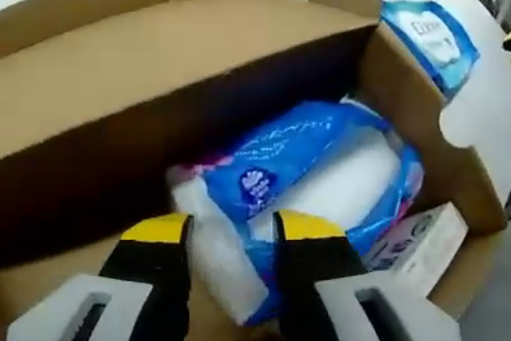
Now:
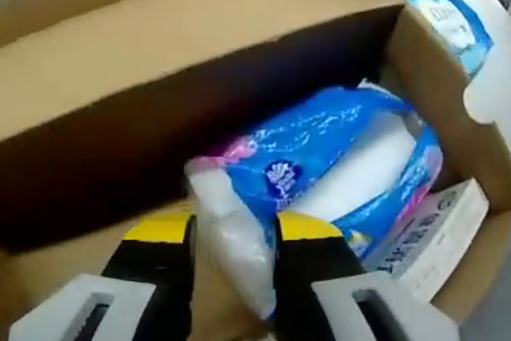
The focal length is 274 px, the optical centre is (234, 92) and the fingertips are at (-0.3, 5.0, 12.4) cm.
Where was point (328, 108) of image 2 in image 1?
[304, 120]
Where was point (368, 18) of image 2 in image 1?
[341, 39]
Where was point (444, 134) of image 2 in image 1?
[423, 151]
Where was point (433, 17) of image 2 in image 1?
[415, 32]
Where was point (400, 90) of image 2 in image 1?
[377, 105]
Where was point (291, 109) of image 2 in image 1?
[269, 122]
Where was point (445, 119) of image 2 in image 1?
[423, 139]
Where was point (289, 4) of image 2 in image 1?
[263, 25]
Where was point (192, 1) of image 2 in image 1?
[169, 21]
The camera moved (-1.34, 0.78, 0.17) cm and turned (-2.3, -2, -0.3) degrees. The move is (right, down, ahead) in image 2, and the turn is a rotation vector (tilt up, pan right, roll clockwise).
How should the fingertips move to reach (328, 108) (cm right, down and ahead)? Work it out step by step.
Match in image 1: (304, 120)
Lens distortion: too large to triangulate
Depth by eye ≈ 13.9 cm
Right of the camera ≈ 5.0 cm
Down from the camera ≈ 0.8 cm
Offset = (right, down, depth) − fingertips = (5.0, 0.8, 13.9) − (-0.3, 5.0, 12.4) = (5.3, -4.2, 1.5) cm
Would the fingertips close on that exact spot? no
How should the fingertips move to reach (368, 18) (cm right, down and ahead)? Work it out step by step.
Match in image 1: (341, 39)
Lens distortion: too large to triangulate
Depth by eye ≈ 13.2 cm
Right of the camera ≈ 7.3 cm
Down from the camera ≈ -4.0 cm
Offset = (right, down, depth) − fingertips = (7.3, -4.0, 13.2) − (-0.3, 5.0, 12.4) = (7.6, -9.0, 0.8) cm
Would the fingertips close on that exact spot? no
